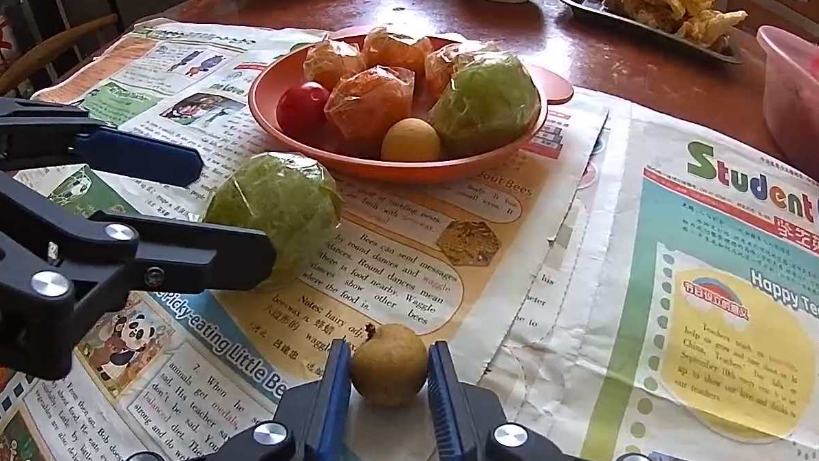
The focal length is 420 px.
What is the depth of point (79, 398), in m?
0.123
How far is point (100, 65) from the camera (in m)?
0.369
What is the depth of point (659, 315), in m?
0.134
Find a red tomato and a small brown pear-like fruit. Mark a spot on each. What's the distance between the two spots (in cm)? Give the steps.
Red tomato: pixel (299, 112), depth ≈ 18.9 cm
Small brown pear-like fruit: pixel (391, 360), depth ≈ 11.2 cm
Gap in the image plane ≈ 10.5 cm
Depth gap = 18.9 - 11.2 = 7.7 cm
Distance = √(gap in the image plane² + depth gap²) = √(10.5² + 7.7²) = 13.0 cm
